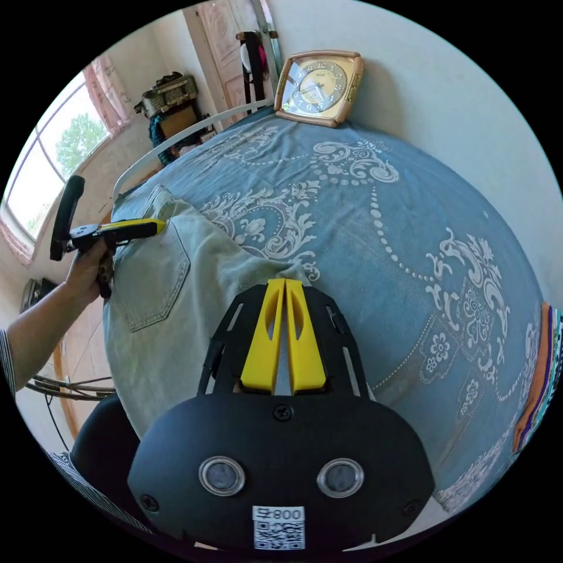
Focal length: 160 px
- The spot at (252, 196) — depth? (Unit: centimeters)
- ~44.8 centimeters.
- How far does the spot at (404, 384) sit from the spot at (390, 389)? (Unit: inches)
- ~1.3 inches.
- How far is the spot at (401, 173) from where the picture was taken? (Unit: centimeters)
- ~42.6 centimeters.
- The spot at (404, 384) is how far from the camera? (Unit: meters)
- ~0.224 meters.
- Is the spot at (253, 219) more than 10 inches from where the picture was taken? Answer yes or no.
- Yes.
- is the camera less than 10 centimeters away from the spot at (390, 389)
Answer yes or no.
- No.
